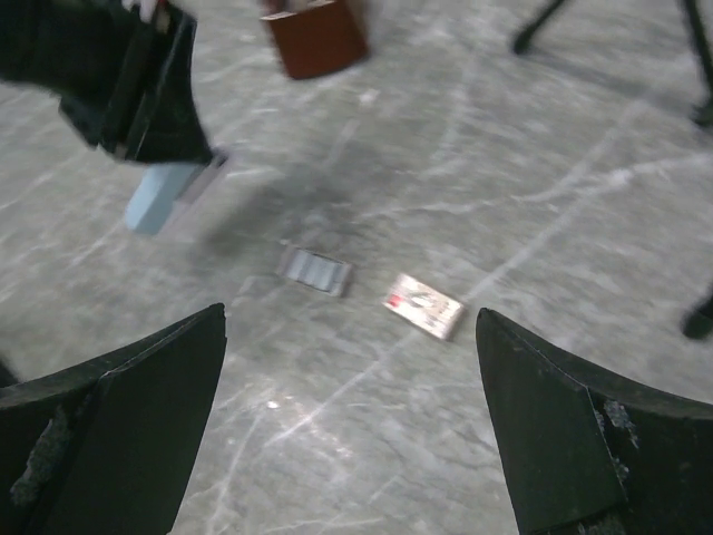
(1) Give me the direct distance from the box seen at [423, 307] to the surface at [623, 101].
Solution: about 23.8 centimeters
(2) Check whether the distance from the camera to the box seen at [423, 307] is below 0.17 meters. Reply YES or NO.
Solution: NO
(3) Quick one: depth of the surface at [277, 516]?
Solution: about 33.5 centimeters
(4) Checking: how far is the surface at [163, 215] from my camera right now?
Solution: about 36.0 centimeters
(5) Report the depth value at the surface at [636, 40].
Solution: about 37.1 centimeters
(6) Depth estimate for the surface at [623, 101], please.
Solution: about 35.9 centimeters
